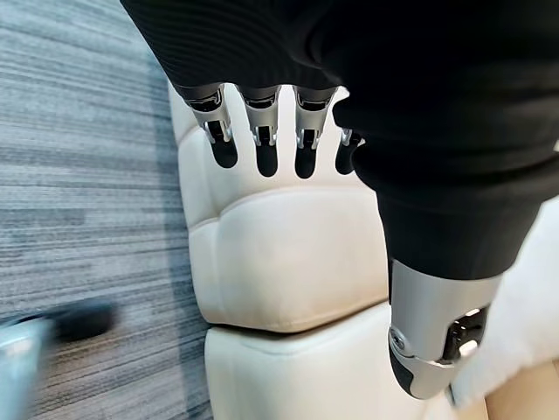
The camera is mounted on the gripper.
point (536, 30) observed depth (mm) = 38
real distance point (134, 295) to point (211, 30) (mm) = 606
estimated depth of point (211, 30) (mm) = 68
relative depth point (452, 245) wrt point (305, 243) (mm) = -310
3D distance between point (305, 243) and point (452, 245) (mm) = 311
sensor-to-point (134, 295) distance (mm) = 562
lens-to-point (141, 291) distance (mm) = 571
